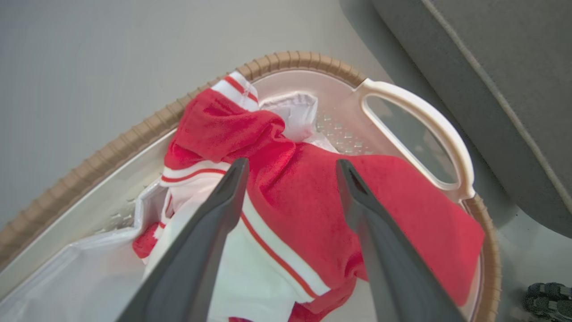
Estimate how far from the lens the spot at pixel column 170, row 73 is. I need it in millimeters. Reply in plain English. The camera sees the spot at pixel column 170, row 73 at a depth of 278 mm.
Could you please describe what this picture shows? A robot gripper's two dark fingers reach over a basket with a pale handle, which holds red and white fabric on a grey surface.
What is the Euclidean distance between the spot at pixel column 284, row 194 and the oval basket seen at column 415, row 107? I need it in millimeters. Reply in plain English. The estimated distance from the oval basket seen at column 415, row 107 to the spot at pixel column 284, row 194 is 104 mm.
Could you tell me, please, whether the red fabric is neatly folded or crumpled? The red fabric is loosely crumpled.
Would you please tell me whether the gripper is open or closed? It is open.
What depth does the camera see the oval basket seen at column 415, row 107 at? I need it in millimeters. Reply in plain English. The distance from the camera to the oval basket seen at column 415, row 107 comes out to 145 mm.
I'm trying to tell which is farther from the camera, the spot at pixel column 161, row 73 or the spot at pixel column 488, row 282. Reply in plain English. Comparing the spot at pixel column 161, row 73 with the spot at pixel column 488, row 282, the object at greater depth is the spot at pixel column 161, row 73.
